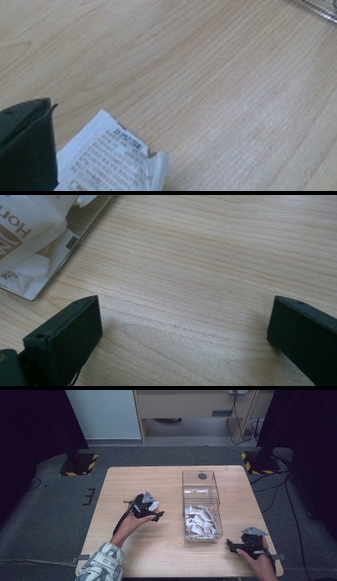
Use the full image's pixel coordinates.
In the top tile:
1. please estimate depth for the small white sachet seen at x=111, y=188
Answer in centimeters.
15.4 cm
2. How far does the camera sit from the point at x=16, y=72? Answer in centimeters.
20.2 cm
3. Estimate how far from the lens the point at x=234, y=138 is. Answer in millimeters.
169 mm
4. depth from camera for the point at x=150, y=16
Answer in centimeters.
21.4 cm
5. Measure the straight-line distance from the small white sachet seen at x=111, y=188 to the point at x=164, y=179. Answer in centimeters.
2.3 cm
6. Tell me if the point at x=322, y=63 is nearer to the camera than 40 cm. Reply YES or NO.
YES
